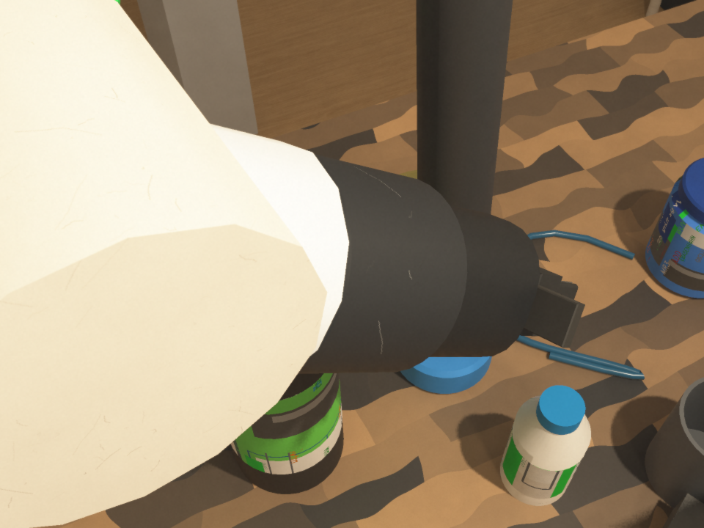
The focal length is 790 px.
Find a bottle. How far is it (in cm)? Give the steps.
Pixel: (545, 446)
Edges: (512, 428), (579, 461)
Apparent size = sqrt((579 - 512)^2 + (461 - 428)^2) = 75 px
Physical size: about 4.9 cm
Depth = focal length * physical size / apparent size = 790 * 4.9 / 75 = 51.6 cm
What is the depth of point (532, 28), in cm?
218.3
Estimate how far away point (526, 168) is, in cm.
80.7
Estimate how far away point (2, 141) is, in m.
0.16
